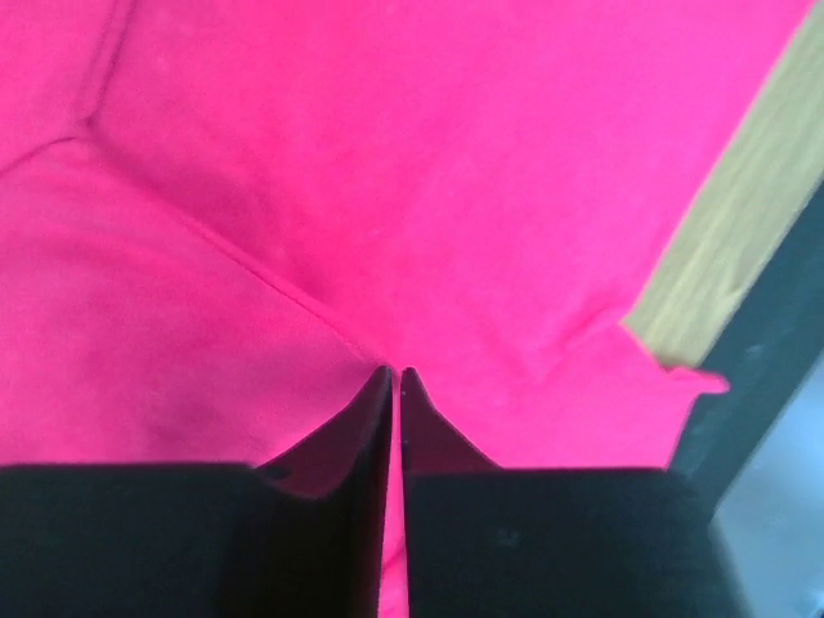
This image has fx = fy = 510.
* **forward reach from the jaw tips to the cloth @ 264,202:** 52 millimeters.
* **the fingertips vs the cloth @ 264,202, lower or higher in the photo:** Lower.
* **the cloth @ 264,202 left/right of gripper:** Left.
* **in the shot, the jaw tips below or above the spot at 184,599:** Above.
